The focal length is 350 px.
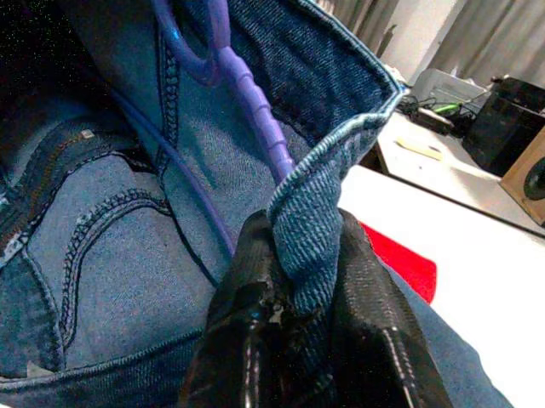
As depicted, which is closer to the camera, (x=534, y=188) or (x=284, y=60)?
(x=284, y=60)

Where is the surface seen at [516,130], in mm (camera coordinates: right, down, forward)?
(709, -190, 969)

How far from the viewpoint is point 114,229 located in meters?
0.150

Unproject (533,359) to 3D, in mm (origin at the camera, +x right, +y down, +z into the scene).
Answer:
(293, 178, 374)

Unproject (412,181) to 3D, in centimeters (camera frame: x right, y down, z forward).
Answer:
(31.2, -3.5, 73.7)

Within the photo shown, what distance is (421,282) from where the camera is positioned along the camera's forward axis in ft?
1.303

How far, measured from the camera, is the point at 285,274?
0.210 ft

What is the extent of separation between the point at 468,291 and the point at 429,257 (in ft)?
0.210

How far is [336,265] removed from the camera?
0.215 ft

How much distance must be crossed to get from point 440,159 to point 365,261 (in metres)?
1.010

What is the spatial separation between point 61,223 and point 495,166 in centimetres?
116.6

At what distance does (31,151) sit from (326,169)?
185mm

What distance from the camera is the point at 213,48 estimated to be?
10.9cm

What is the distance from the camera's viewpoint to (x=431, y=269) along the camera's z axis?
17.10 inches

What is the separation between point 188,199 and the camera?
0.159 m

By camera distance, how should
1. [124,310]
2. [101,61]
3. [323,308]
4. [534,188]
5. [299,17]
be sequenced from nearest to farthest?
1. [323,308]
2. [299,17]
3. [124,310]
4. [101,61]
5. [534,188]

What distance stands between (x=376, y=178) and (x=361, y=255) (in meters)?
0.638

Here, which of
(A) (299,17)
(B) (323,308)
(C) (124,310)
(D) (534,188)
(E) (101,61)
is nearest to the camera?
(B) (323,308)

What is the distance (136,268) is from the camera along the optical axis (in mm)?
140

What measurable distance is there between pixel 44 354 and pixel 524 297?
22.40 inches

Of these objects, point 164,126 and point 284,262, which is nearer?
point 284,262

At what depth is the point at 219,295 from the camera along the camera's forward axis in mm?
62

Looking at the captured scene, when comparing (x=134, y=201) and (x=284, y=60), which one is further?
(x=134, y=201)
